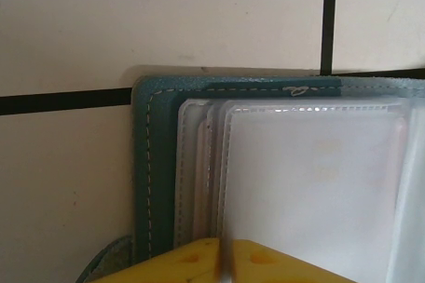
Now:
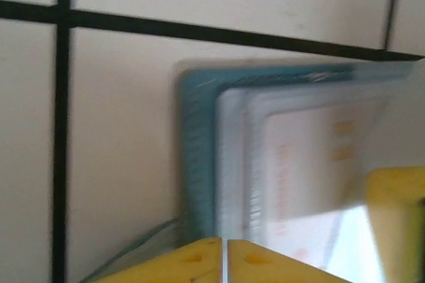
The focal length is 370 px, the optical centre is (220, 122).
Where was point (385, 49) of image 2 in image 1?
[327, 75]
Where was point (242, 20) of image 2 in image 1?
[127, 78]
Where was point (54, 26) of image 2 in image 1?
out of view
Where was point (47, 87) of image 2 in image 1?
out of view
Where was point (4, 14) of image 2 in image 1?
out of view
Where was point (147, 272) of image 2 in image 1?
on the gripper
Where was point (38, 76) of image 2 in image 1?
out of view
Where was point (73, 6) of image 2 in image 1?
out of view
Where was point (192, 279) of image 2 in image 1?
on the gripper
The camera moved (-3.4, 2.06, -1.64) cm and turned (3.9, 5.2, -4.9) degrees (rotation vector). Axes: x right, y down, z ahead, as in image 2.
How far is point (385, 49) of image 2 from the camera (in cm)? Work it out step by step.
In image 1: (327, 75)
Lens distortion: small
With the camera's turn undone = (327, 75) rotated by (-3.9, -5.2, 4.9) degrees = (293, 109)
Shift in x = 293 - 385 = -92 px
Pixels from centre = 293 - 220 = 73 px
Depth = (focal length · move right - pixels from centre · move ahead) / shift = (370 · (-3.4) - 73 · (-1.64)) / (-92) = (-1258 - (-119.72)) / (-92) = -1138.28 / (-92) = 12.4 cm
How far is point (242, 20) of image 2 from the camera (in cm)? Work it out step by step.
In image 1: (127, 78)
Lens distortion: small
With the camera's turn undone = (127, 78) rotated by (-3.9, -5.2, 4.9) degrees = (94, 93)
Shift in x = 94 - 242 = -148 px
Pixels from centre = 94 - 220 = -126 px
Depth = (focal length · move right - pixels from centre · move ahead) / shift = (370 · (-3.4) - (-126) · (-1.64)) / (-148) = (-1258 - 206.64) / (-148) = -1464.64 / (-148) = 9.9 cm
